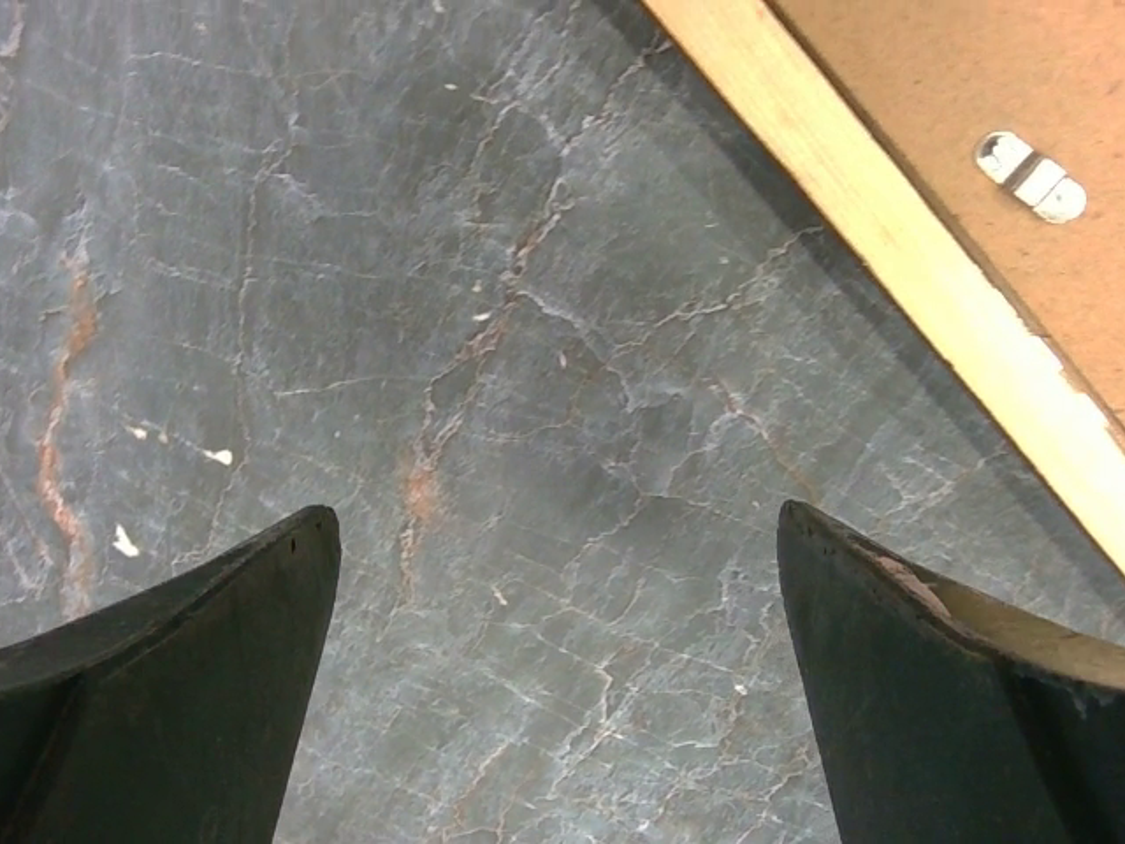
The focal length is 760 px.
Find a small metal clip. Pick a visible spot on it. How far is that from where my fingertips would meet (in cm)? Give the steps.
Where the fingertips would meet: pixel (553, 519), depth ≈ 14.9 cm
Small metal clip: pixel (1030, 174), depth ≈ 14.1 cm
Ahead = object depth - fingertip depth = 14.1 - 14.9 = -0.8 cm
Right of the fingertips ≈ 8.9 cm
Down from the fingertips ≈ -6.5 cm
Total distance = sqrt(ahead^2 + right^2 + down^2) = sqrt((-0.8)^2 + 8.9^2 + (-6.5)^2) = 11.0 cm
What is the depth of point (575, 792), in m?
0.234
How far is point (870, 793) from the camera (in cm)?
10.4
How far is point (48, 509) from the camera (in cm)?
22.3
